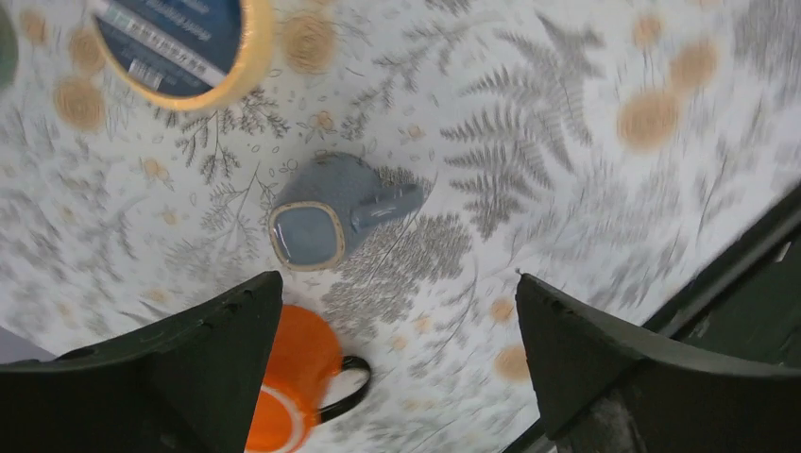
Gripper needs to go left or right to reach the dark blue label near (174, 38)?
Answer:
With the gripper as reference, the dark blue label near (174, 38) sits to the left.
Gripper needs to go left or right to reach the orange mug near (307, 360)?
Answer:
With the gripper as reference, the orange mug near (307, 360) sits to the left.
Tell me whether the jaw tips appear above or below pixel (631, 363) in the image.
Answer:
In the image, the jaw tips are above pixel (631, 363).
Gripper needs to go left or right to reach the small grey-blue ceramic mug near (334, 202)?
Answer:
With the gripper as reference, the small grey-blue ceramic mug near (334, 202) sits to the left.
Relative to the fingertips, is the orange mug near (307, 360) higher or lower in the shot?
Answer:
In the shot, the orange mug near (307, 360) appears lower than the fingertips.
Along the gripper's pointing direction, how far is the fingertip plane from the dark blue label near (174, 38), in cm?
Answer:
The gripper's remaining advance to be level with the dark blue label near (174, 38) is 16.5cm.
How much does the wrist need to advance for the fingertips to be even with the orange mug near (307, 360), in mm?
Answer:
The axial distance from the jaws to the orange mug near (307, 360) is 40mm.
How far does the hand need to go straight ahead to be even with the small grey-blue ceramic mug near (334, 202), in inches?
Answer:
Along the gripper's pointing direction, the small grey-blue ceramic mug near (334, 202) lies ahead of the fingertips by 3.0in.
